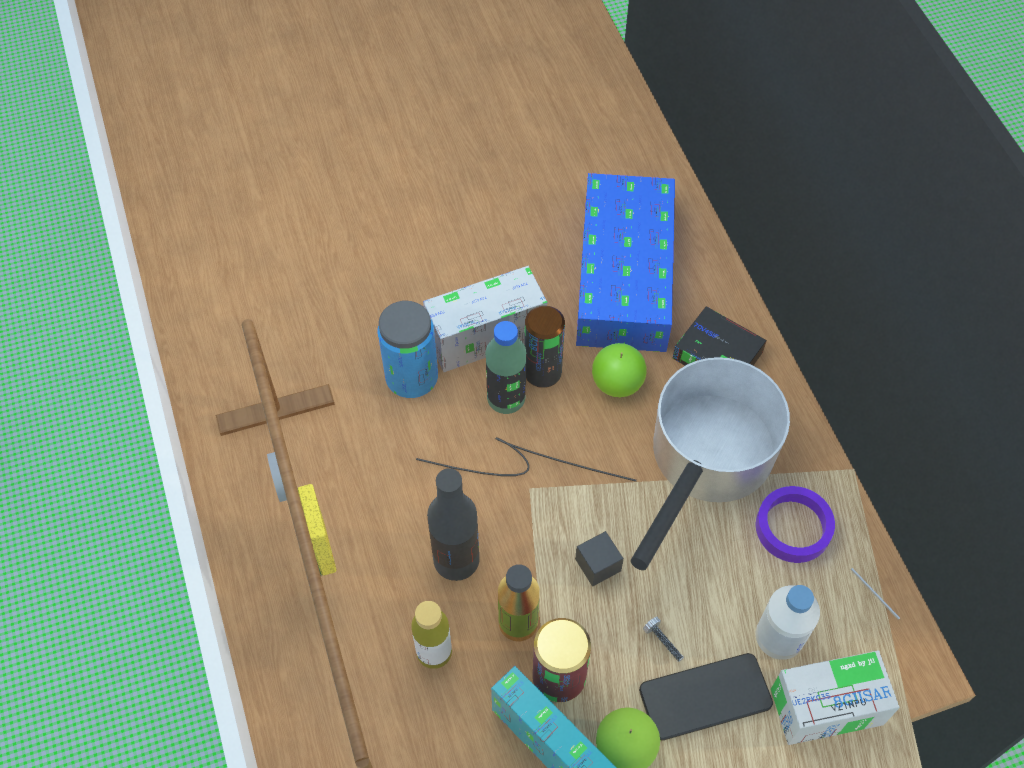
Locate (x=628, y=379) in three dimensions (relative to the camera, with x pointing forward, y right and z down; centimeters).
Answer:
(171.5, 15.8, -0.6)

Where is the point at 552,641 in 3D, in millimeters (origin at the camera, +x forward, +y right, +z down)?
(1459, 47, 296)

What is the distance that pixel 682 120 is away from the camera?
102.00 inches

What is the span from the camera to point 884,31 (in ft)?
5.722

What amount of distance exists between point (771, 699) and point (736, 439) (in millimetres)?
360

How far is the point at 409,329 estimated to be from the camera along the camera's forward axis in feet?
5.423

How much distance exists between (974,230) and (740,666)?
2.130 ft

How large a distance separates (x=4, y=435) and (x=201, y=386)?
1.225m

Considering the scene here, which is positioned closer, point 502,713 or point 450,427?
point 502,713

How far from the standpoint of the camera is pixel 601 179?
1.871 m

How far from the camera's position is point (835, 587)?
1.622m

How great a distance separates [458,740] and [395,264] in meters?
0.712

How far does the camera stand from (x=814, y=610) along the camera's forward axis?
4.900ft

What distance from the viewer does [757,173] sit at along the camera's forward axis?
7.549 feet

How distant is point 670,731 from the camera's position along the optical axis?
152.0 cm

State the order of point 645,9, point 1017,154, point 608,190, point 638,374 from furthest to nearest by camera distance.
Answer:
point 645,9, point 608,190, point 638,374, point 1017,154

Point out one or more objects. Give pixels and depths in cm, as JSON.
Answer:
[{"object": "box", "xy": [718, 340], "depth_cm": 177.4}, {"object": "bolt", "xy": [662, 637], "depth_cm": 157.2}]

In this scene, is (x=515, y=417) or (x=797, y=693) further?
(x=515, y=417)
